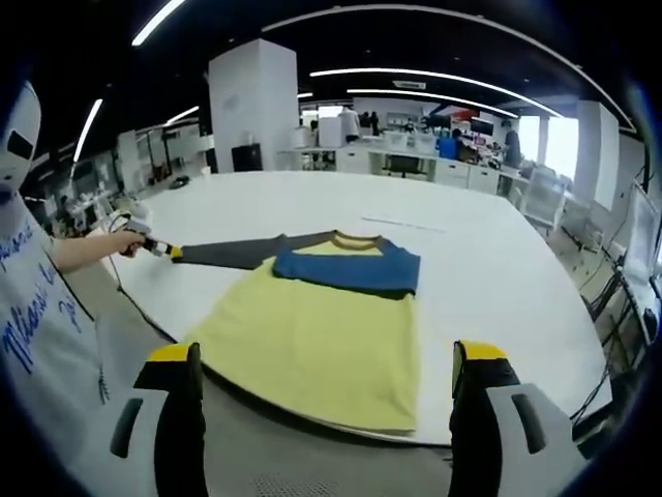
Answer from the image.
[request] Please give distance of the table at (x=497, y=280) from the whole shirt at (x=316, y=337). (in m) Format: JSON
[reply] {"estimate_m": 0.423}
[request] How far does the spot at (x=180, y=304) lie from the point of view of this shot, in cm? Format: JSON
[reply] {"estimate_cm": 37.4}
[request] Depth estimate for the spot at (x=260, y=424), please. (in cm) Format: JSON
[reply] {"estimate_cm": 20.3}
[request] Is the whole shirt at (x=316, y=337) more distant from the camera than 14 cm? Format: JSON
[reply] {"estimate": true}
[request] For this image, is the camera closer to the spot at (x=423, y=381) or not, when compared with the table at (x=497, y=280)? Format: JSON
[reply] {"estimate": true}
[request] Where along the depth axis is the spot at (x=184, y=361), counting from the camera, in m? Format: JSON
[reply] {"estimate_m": 0.072}
